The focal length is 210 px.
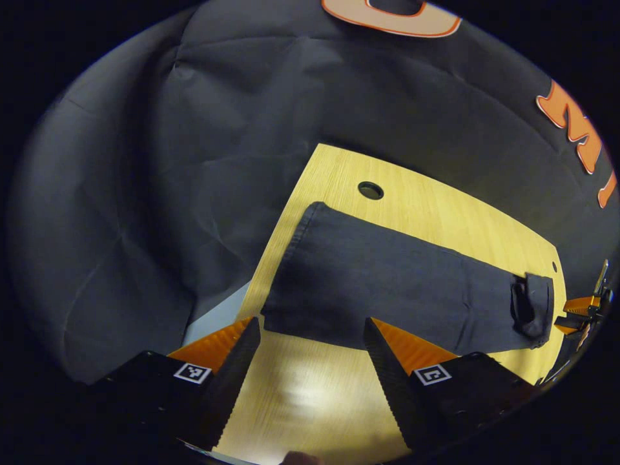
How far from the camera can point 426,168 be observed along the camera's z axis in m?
0.45

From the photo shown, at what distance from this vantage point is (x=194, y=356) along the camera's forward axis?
7.8 cm

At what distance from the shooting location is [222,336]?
10.7cm

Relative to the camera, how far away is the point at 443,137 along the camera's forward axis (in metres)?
0.35

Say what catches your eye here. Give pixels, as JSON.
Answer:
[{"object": "jeans", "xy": [391, 284]}, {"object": "desk", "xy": [416, 213]}]

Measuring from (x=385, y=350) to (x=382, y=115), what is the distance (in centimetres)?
48.9

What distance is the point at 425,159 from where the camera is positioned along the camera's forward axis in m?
0.43

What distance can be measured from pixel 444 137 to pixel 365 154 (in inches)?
8.48

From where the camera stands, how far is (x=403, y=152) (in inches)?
17.48

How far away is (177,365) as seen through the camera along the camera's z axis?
0.06 metres

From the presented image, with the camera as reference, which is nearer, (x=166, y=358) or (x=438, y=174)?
(x=166, y=358)

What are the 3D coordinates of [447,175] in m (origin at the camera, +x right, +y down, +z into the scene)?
(0.361, -0.172, 0.439)

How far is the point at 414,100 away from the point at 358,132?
17.1 cm

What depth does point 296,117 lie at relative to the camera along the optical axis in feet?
1.49

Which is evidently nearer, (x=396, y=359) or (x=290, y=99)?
(x=396, y=359)

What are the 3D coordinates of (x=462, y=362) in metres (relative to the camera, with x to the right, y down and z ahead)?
(0.074, 0.071, 0.059)

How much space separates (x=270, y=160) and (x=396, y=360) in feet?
2.00

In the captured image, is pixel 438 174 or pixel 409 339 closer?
pixel 409 339
